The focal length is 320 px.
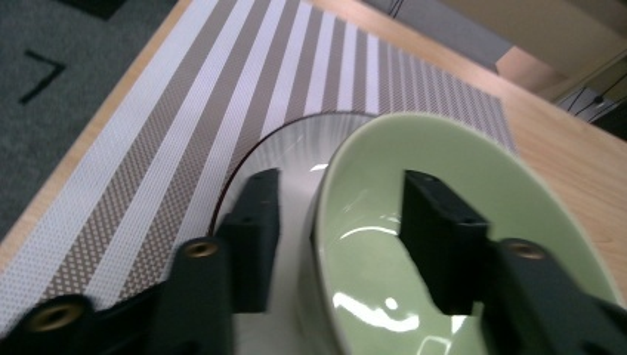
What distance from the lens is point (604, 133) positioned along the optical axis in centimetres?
41.8

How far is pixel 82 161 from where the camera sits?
139mm

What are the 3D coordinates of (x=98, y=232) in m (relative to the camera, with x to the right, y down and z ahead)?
(-0.087, 0.022, 0.128)

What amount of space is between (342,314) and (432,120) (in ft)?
0.307

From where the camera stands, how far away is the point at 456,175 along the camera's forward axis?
0.483 feet

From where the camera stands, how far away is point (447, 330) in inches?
6.33

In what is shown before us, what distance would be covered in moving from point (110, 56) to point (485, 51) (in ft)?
7.278

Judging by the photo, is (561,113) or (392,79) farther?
(561,113)

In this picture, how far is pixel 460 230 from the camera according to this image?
7.3cm

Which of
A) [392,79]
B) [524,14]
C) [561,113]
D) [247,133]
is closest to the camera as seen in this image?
[247,133]

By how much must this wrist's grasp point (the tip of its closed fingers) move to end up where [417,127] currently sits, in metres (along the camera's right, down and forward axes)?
(0.033, -0.028, 0.017)

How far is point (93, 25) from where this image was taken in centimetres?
97.8

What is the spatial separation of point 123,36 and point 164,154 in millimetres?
1087

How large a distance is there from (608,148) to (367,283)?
1.402 feet

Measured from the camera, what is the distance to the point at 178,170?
0.509 ft

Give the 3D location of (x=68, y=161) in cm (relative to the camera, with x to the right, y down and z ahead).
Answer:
(-10.6, -0.7, 13.8)

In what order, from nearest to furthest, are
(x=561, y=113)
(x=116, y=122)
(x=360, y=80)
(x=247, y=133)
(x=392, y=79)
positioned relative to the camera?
(x=116, y=122) → (x=247, y=133) → (x=360, y=80) → (x=392, y=79) → (x=561, y=113)

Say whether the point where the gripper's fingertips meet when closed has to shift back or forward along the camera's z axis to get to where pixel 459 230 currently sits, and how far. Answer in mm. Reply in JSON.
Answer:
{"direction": "back", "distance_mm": 40}

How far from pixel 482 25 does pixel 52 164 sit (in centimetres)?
167.4

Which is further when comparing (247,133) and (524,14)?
(524,14)

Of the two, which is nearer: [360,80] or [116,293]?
[116,293]

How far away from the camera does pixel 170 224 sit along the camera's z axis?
0.463ft

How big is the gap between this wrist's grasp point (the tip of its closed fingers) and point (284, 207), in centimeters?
5.0

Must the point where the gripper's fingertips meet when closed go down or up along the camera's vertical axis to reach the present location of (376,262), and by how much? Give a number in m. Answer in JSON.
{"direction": "down", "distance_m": 0.036}

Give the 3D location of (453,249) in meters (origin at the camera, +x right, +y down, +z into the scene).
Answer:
(0.033, 0.017, 0.074)

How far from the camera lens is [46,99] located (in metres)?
0.809

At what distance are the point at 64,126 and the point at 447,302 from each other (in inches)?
38.77
